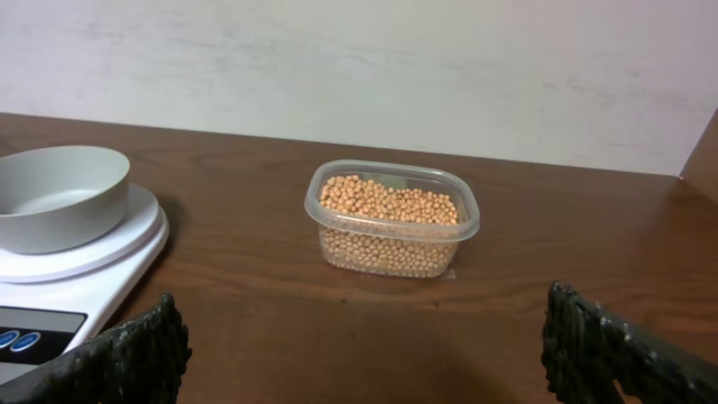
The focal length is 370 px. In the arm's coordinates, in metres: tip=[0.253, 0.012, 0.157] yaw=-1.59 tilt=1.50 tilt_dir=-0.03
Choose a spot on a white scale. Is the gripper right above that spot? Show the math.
White scale: pixel (65, 287)
Where the gripper would land: below the picture
Gap right in the picture ~ -0.213 m
Gap up in the picture ~ 0.142 m
Picture right, in the arm's axes = (cos(yaw), sin(yaw)) = (cos(-1.59), sin(-1.59)) = (-0.019, -1.000)
Picture up, in the arm's axes = (-sin(yaw), cos(yaw)) = (1.000, -0.019)
Move = gap right * picture right + gap up * picture up = -0.213 * (-0.019, -1.000) + 0.142 * (1.000, -0.019) = (0.146, 0.210) m
Target = tip + move = (0.253, 0.012) + (0.146, 0.210) = (0.399, 0.222) m
Length of the move = sqrt(0.146**2 + 0.210**2) = 0.256 m
Lined up (within 0.02 m)? 0.256 >= 0.02, so no
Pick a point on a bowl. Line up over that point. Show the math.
Bowl: pixel (63, 183)
Where the gripper would land: below the picture
Gap right in the picture ~ -0.272 m
Gap up in the picture ~ 0.241 m
Picture right, in the arm's axes = (cos(yaw), sin(yaw)) = (cos(-1.59), sin(-1.59)) = (-0.019, -1.000)
Picture up, in the arm's axes = (-sin(yaw), cos(yaw)) = (1.000, -0.019)
Move = gap right * picture right + gap up * picture up = -0.272 * (-0.019, -1.000) + 0.241 * (1.000, -0.019) = (0.246, 0.267) m
Target = tip + move = (0.253, 0.012) + (0.246, 0.267) = (0.499, 0.279) m
Length of the move = sqrt(0.246**2 + 0.267**2) = 0.363 m
Lined up to begin with (within 0.02 m)? 0.363 >= 0.02, so no
